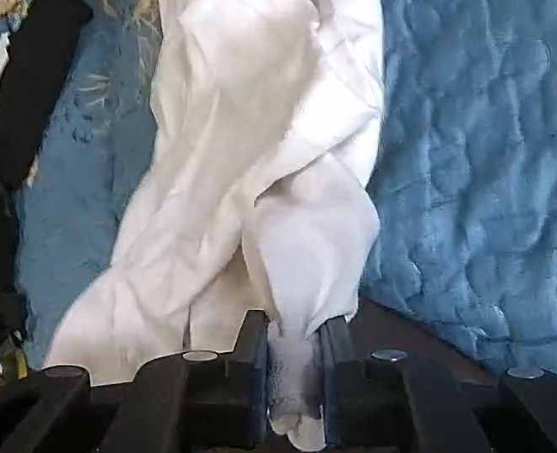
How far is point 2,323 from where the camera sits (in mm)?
730

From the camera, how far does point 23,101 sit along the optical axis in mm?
712

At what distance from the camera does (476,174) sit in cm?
22.4

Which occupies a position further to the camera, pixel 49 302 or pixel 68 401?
pixel 49 302

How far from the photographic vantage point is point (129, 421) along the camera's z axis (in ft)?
0.25

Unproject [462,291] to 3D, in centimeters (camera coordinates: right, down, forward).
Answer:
(7.0, 2.5, 23.1)

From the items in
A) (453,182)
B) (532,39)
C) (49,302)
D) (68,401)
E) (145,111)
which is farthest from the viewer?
(49,302)

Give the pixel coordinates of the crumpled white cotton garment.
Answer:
(272, 35)

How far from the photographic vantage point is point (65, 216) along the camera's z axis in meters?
0.64

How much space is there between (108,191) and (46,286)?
151mm

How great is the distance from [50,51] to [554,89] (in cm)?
61.9

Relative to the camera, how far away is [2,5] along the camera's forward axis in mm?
853

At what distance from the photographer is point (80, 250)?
61.1 cm

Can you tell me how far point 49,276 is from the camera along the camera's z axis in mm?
656

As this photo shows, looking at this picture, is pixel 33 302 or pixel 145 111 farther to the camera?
pixel 33 302

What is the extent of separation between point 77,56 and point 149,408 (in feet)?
2.13

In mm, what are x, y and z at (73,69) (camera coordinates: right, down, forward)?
(-232, -174, 659)

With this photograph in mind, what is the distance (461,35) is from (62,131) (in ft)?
1.73
